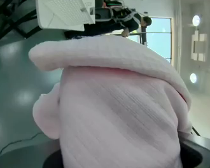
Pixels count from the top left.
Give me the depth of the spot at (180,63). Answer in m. The spot at (180,63) has a depth from the camera of 4.51 m.
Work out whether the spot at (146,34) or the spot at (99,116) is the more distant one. Comparing the spot at (146,34) with the spot at (99,116), the object at greater depth is the spot at (146,34).
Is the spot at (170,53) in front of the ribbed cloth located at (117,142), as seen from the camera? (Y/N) N.
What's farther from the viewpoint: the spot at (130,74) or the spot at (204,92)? For the spot at (130,74) versus the spot at (204,92), the deeper object is the spot at (204,92).
